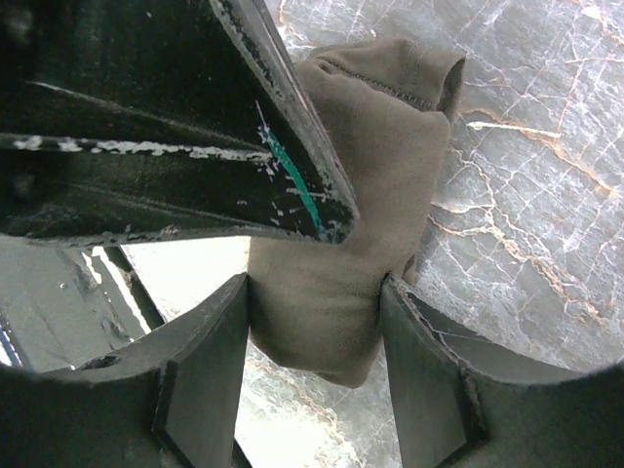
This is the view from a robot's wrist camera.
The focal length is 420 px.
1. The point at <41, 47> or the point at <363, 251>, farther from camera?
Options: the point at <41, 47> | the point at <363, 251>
the point at <363, 251>
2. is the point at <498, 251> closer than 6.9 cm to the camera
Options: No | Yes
No
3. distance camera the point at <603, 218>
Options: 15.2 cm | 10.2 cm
15.2 cm
